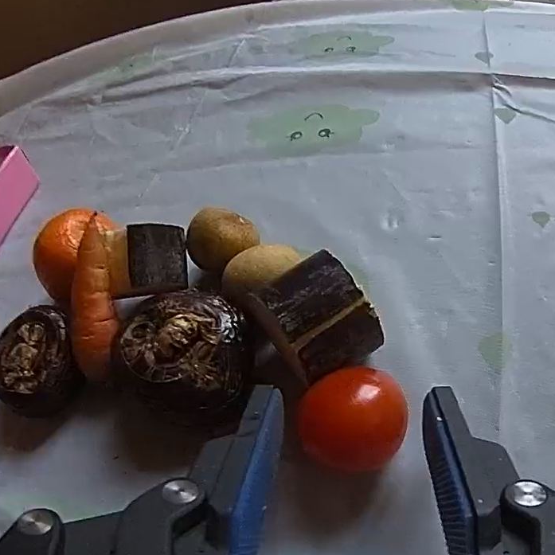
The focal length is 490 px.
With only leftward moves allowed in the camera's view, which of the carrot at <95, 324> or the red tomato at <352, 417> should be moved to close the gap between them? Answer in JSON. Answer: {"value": "the red tomato"}
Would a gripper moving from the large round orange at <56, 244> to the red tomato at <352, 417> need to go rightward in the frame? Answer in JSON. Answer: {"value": "yes"}
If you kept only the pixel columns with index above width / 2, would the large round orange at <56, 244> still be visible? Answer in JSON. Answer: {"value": "no"}
